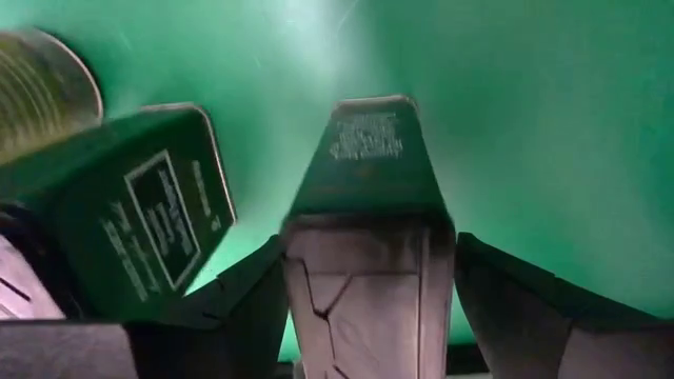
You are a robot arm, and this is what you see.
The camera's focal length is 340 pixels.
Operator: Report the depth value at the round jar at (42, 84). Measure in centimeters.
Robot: 11.5 cm
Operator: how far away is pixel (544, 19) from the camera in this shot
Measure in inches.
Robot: 4.8 in
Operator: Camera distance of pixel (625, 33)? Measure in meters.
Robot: 0.121 m
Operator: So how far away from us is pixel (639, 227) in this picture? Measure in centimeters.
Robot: 15.8 cm
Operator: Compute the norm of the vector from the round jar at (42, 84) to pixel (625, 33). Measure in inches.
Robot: 8.1 in
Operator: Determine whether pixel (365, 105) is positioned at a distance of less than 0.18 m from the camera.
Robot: Yes
